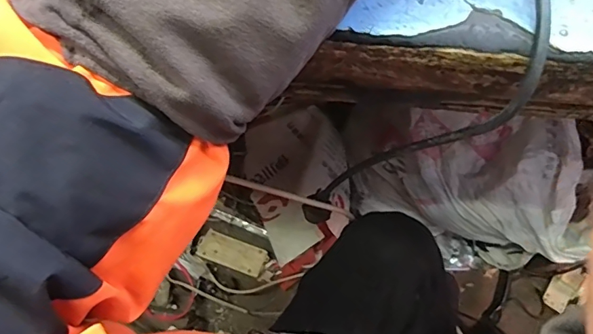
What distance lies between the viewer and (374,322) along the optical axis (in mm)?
571

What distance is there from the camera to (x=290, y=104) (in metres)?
0.994

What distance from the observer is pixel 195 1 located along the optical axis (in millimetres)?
175

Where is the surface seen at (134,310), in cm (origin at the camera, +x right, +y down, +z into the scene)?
(-8.5, 7.5, 23.9)

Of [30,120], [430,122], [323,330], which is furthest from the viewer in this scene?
[430,122]

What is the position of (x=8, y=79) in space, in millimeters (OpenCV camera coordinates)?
(-105, -32, 167)

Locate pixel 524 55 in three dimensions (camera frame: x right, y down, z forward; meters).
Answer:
(0.122, -0.060, 0.247)

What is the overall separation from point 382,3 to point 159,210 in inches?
6.28

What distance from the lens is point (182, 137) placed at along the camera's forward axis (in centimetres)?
20.8

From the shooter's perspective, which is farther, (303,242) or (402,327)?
(303,242)

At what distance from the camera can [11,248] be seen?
164mm

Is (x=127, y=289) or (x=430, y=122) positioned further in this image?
(x=430, y=122)

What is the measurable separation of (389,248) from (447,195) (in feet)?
0.911

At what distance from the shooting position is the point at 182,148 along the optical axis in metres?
0.207

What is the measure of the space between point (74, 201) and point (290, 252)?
85.1 cm

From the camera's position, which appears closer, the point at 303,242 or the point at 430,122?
the point at 430,122

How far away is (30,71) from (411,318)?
1.715ft

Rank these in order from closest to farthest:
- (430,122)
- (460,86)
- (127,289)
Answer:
(127,289) < (460,86) < (430,122)

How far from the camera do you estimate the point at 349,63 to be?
29.6 centimetres

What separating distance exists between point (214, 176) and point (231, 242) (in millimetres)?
800

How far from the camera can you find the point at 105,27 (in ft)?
0.575

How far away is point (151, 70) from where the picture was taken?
0.181 meters

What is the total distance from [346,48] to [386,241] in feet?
1.129
